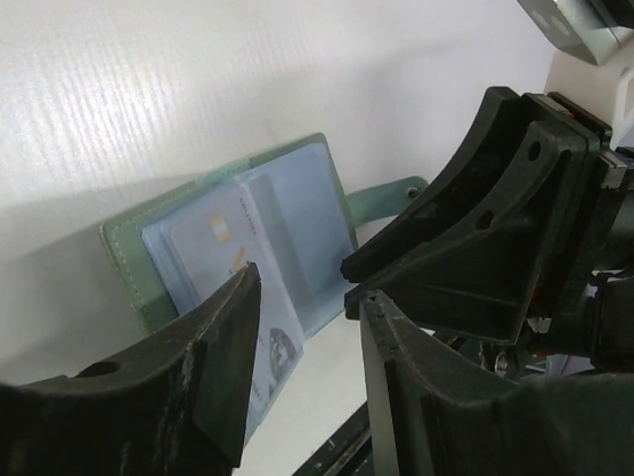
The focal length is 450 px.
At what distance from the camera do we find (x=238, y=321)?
0.360ft

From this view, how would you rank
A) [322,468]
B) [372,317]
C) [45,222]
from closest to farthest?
1. [372,317]
2. [45,222]
3. [322,468]

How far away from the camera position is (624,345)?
14.63 inches

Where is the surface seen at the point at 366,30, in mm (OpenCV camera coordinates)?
(33, -137, 295)

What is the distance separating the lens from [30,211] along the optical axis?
15.9 centimetres

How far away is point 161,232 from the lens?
17.4 cm

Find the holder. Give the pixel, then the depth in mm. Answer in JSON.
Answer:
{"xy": [123, 256], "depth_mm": 174}

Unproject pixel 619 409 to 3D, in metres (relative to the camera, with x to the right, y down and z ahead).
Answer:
(0.022, 0.013, 0.031)

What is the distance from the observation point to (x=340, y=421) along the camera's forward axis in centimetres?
27.1

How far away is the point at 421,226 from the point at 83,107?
159mm

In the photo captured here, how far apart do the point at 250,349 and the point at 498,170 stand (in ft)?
0.501

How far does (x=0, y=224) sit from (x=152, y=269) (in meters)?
0.051

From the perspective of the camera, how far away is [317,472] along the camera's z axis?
261mm

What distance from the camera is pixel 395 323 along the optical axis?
0.107m

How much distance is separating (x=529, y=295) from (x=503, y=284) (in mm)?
14

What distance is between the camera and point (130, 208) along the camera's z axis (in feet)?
0.603

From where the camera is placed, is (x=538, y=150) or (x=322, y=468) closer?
(x=538, y=150)

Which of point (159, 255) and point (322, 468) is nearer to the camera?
point (159, 255)
